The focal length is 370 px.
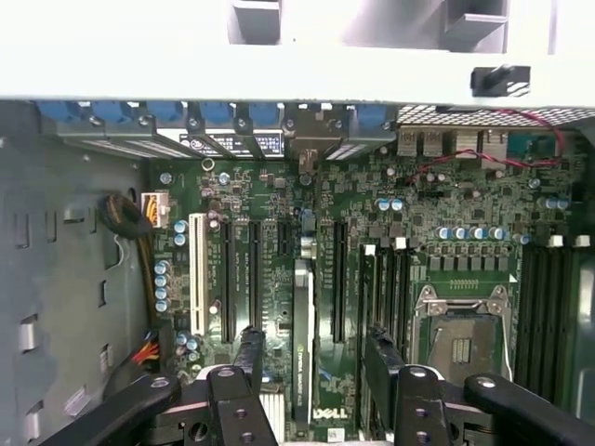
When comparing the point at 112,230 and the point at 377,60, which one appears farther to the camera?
the point at 112,230

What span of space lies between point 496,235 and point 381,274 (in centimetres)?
8.9

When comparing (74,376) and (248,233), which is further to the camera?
(248,233)

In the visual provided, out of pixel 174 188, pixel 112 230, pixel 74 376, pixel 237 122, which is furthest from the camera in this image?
pixel 174 188

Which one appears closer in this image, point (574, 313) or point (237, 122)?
point (237, 122)

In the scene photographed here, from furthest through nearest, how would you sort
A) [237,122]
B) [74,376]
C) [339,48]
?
[74,376], [237,122], [339,48]

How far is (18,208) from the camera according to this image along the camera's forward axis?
5.58 inches

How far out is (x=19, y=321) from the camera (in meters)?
0.143

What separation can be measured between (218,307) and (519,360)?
0.764ft

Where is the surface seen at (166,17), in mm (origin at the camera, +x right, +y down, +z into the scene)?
(-97, -157, 271)

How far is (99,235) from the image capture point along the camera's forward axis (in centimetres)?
20.4

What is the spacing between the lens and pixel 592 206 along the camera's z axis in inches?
10.49

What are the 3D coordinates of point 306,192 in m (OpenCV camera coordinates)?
(0.007, -0.025, 0.266)

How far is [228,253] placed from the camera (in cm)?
25.8

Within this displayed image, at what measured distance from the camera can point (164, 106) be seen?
0.460ft

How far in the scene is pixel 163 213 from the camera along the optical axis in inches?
9.55

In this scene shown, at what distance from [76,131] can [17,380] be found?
10.2cm

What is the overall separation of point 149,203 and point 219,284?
0.077 m

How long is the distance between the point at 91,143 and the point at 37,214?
0.134 ft

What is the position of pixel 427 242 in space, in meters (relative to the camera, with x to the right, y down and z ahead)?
(0.097, 0.012, 0.272)

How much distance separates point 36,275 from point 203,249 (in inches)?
4.40

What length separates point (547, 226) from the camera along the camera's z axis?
270 mm

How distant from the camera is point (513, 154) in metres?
0.264
